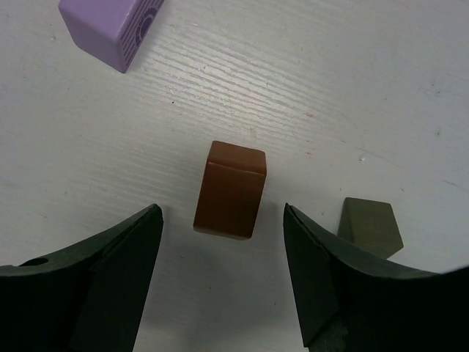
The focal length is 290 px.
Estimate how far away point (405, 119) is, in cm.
16.4
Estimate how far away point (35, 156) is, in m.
0.156
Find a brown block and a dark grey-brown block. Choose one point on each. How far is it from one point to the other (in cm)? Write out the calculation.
Brown block: at (235, 174), depth ~ 13.8 cm
Dark grey-brown block: at (368, 225), depth ~ 15.7 cm
Gap across the image ~ 7.8 cm
Depth gap = 15.7 - 13.8 = 1.9 cm
Distance = sqrt(gap across the image**2 + depth gap**2) = sqrt(7.8**2 + 1.9**2) = 8.0 cm
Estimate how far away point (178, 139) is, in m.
0.159
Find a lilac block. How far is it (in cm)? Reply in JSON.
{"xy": [110, 28], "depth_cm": 12.7}
